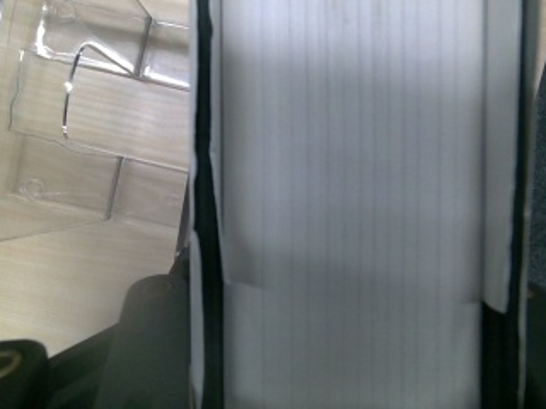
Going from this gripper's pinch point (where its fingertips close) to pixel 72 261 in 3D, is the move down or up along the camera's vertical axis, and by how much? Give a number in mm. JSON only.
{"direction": "down", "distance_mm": 35}

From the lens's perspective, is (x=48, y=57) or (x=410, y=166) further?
(x=48, y=57)

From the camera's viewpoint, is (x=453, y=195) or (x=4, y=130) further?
(x=4, y=130)

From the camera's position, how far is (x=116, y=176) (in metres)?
0.264

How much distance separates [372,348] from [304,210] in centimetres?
2.5

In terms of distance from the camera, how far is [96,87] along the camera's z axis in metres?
0.259

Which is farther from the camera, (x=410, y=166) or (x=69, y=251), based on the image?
(x=69, y=251)

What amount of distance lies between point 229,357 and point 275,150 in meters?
0.034

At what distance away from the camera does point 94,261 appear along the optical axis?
27.0 centimetres

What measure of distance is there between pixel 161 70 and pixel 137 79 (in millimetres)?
18

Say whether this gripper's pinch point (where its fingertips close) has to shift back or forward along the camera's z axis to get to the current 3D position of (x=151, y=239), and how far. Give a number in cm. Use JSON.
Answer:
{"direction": "forward", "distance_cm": 15.5}

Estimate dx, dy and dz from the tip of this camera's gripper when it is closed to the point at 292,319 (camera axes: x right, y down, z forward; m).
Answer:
(-0.008, 0.012, -0.053)

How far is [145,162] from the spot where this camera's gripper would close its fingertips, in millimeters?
184

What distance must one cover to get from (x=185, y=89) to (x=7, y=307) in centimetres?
20.6

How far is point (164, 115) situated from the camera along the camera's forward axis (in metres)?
0.259

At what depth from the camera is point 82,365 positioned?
0.201ft

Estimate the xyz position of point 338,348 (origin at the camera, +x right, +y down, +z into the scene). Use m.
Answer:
(0.011, 0.023, 0.059)

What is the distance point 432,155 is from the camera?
56 millimetres

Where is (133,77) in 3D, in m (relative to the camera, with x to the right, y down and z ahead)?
(-0.096, -0.088, 0.258)

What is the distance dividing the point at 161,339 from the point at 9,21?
0.293 metres

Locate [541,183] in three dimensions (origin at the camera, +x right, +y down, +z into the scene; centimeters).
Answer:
(70.4, -5.6, 95.1)

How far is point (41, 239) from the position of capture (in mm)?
269

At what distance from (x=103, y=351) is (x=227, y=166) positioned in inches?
1.51

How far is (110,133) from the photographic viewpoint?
262mm

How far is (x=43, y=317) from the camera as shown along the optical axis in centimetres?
27.4
